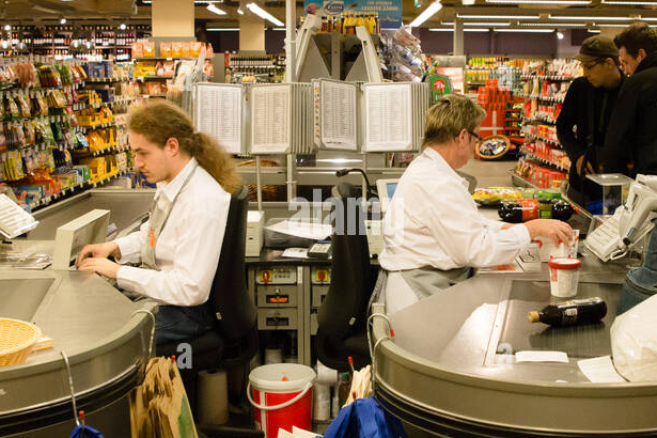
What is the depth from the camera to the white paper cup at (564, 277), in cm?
335.4
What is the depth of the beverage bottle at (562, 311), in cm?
308.8
